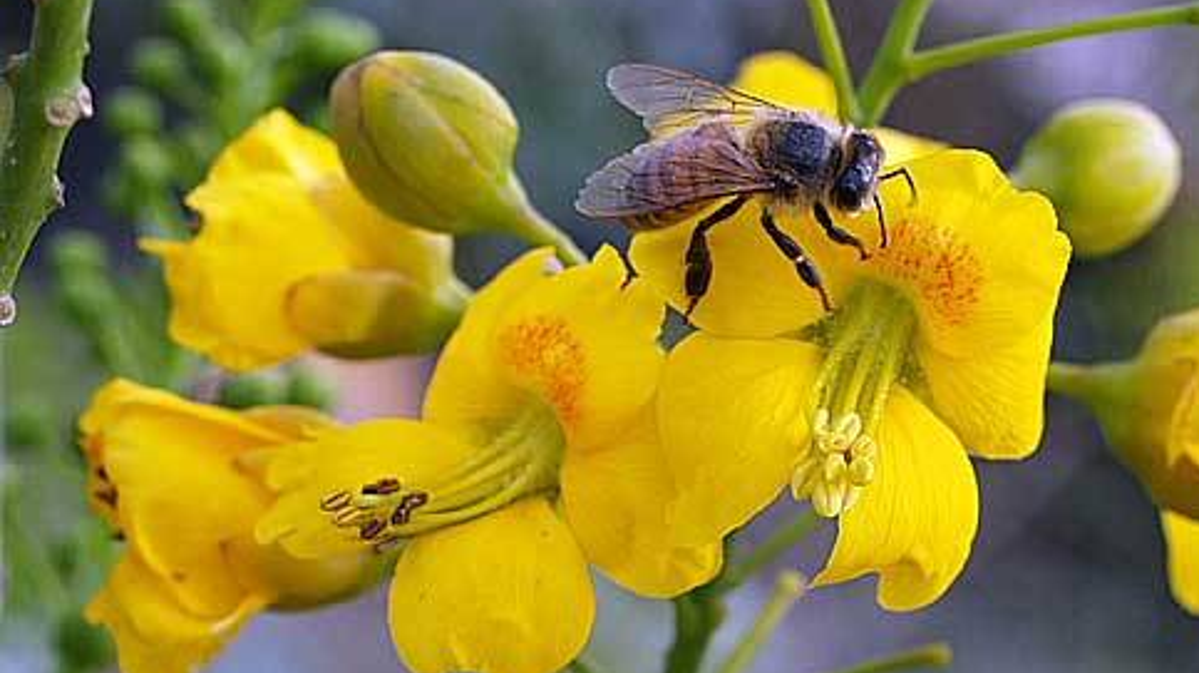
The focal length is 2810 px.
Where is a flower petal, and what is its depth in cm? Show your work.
Position in the image: (554, 348)
Edges: (430, 381), (661, 324)
Apparent size = √((661 − 430)² + (381 − 324)²) = 238 px
Actual size ≈ 1.0 cm
Depth = focal length × actual size / apparent size = 2810 × 1.0 / 238 = 11.8 cm
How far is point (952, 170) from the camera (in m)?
0.12
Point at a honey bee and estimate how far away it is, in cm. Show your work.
Position in the image: (733, 167)
Edges: (611, 160), (912, 189)
Apparent size = √((912 − 611)² + (189 − 160)²) = 302 px
Actual size ≈ 1.3 cm
Depth = focal length × actual size / apparent size = 2810 × 1.3 / 302 = 12.1 cm
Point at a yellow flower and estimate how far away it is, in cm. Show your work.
Position in the image: (865, 368)
Edges: (681, 532), (1048, 209)
Apparent size = √((1048 − 681)² + (532 − 209)²) = 489 px
Actual size ≈ 2.1 cm
Depth = focal length × actual size / apparent size = 2810 × 2.1 / 489 = 12.1 cm
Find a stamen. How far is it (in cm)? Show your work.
Position in the image: (460, 485)
Edges: (338, 527), (562, 440)
Apparent size = √((562 − 338)² + (527 − 440)²) = 240 px
Actual size ≈ 1.0 cm
Depth = focal length × actual size / apparent size = 2810 × 1.0 / 240 = 11.7 cm
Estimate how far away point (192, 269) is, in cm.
13.5
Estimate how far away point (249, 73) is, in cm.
16.2
